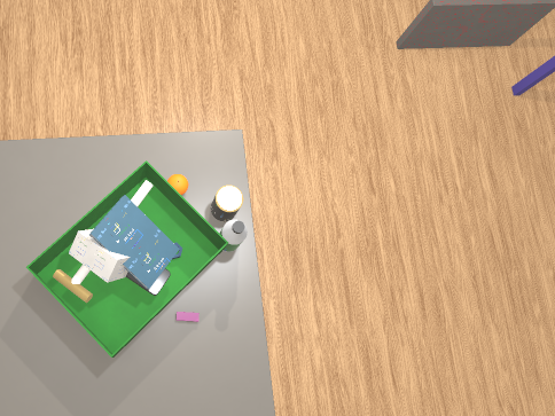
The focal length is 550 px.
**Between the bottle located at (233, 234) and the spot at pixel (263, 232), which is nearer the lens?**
Depth-wise, of the spot at pixel (263, 232) and the bottle located at (233, 234), the nearer is the bottle located at (233, 234).

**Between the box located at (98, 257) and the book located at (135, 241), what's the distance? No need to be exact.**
The direct distance between the box located at (98, 257) and the book located at (135, 241) works out to 0.1 m.

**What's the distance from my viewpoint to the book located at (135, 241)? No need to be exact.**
The range from the camera to the book located at (135, 241) is 1.3 m.

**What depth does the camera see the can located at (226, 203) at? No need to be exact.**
In this image, the depth of the can located at (226, 203) is roughly 1.4 m.

